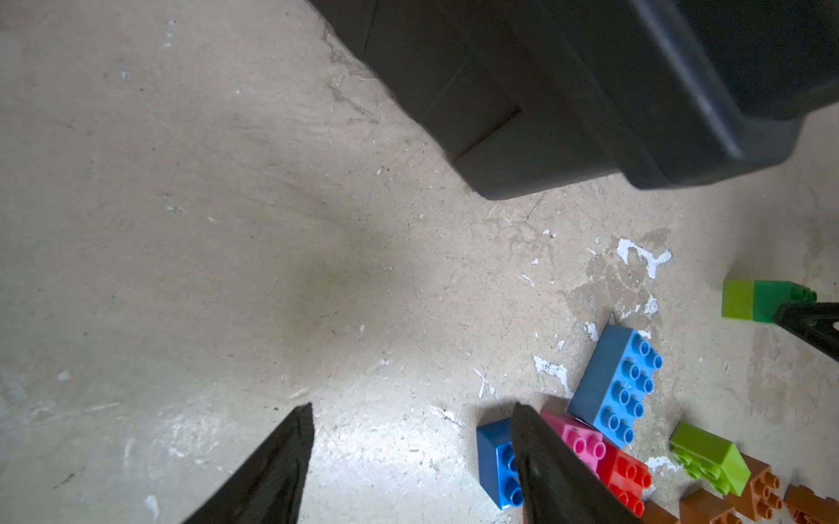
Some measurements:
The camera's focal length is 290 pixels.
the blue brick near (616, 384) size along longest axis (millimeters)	61
